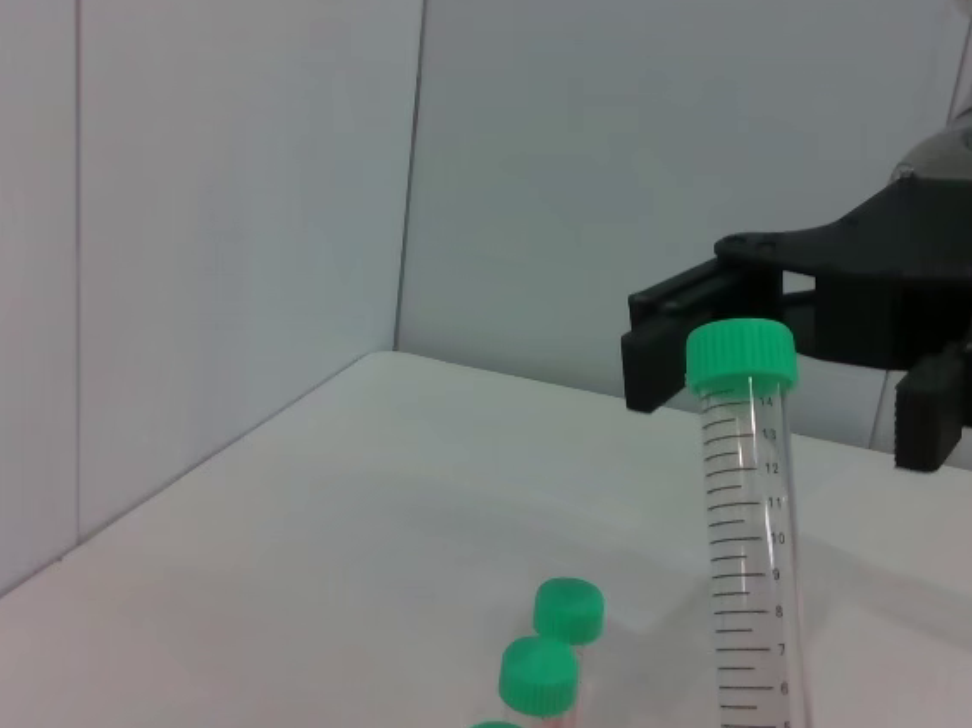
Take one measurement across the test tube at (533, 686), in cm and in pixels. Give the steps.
Real size ≈ 2.1 cm
Edge pixels: (499, 684), (578, 690)
Size in pixels = √((578 - 499)² + (690 - 684)²) = 79 px
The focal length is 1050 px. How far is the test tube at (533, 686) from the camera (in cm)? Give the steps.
Depth = focal length · real size / size in pixels = 1050 · 2.1 / 79 = 27.9 cm
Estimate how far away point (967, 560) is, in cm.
63.6
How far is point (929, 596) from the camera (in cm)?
58.6
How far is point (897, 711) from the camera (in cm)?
47.8
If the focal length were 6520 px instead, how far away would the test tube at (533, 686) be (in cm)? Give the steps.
Depth = focal length · real size / size in pixels = 6520 · 2.1 / 79 = 173.3 cm
